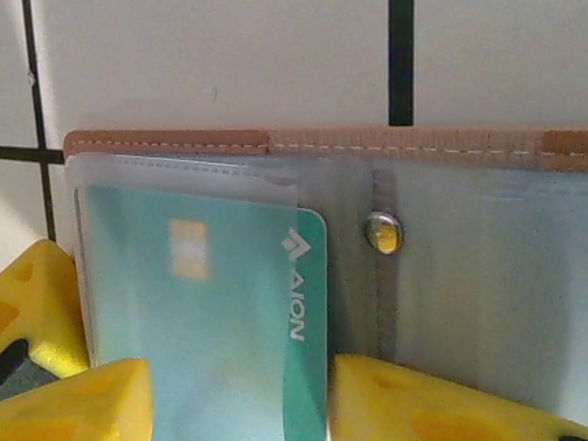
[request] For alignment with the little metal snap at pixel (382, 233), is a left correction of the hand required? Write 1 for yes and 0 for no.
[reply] 0
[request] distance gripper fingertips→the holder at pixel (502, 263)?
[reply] 47 millimeters.
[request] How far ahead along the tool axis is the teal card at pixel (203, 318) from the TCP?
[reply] 12 millimeters.
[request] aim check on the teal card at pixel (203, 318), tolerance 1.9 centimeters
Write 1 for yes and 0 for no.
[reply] 1
